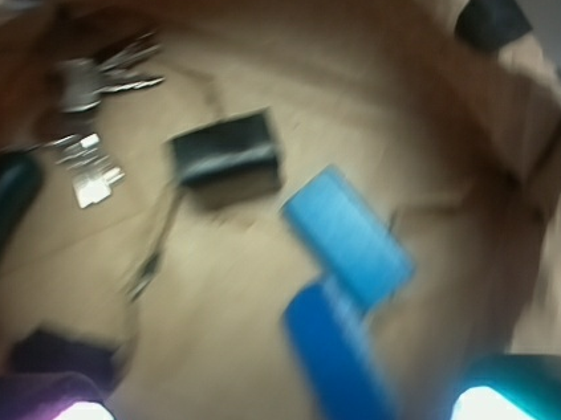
Operator: So how far away from us is the small black roll at pixel (226,151) in this picture?
Robot: ~18.7 centimetres.
Operator: Is the spot at pixel (273,315) at less than 40 centimetres from the camera? Write 1 for yes and 0 for no.
Robot: 1
Operator: Of the spot at pixel (214,170) and the spot at pixel (3,282), which one is farther from the camera?
Robot: The spot at pixel (3,282).
Operator: The spot at pixel (214,170) to the small black roll at pixel (226,151), how far?
Robot: ~0.9 centimetres.
Operator: Is the spot at pixel (427,93) out past 15 centimetres from the camera? Write 1 for yes and 0 for no.
Robot: 1
